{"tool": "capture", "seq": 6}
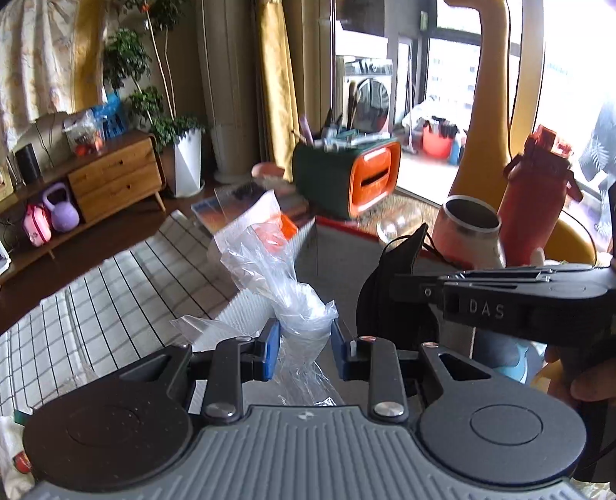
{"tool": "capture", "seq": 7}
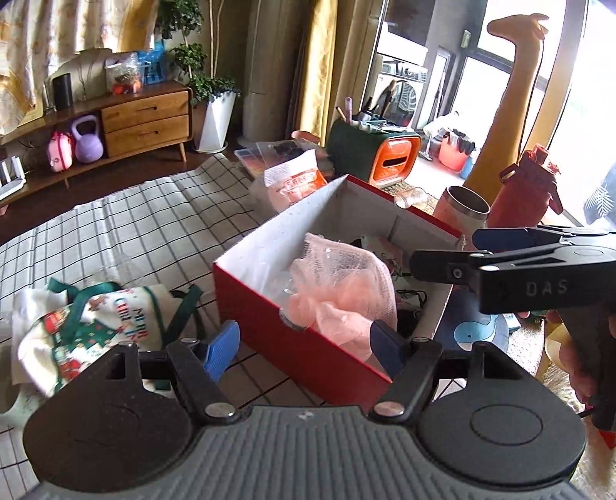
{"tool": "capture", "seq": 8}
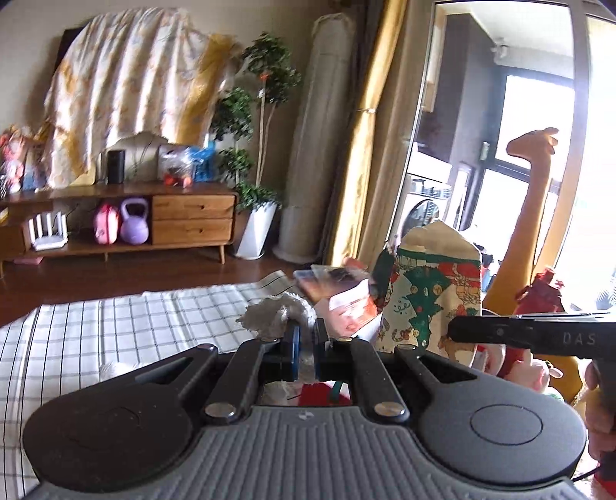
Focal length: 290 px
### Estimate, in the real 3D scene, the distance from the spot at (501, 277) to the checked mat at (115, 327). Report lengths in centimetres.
Roughly 132.6 centimeters

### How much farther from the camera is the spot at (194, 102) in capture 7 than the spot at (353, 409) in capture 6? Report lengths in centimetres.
131.0 centimeters

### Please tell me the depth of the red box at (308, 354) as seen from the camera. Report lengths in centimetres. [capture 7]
Roughly 25.8 centimeters

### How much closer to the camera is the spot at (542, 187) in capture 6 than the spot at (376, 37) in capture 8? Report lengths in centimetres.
107.8 centimeters

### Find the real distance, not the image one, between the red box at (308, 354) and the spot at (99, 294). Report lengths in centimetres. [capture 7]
Roughly 22.2 centimeters

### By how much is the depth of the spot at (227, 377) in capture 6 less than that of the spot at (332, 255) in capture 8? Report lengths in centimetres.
181.7 centimeters

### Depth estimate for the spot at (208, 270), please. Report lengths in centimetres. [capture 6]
Roughly 44.1 centimeters

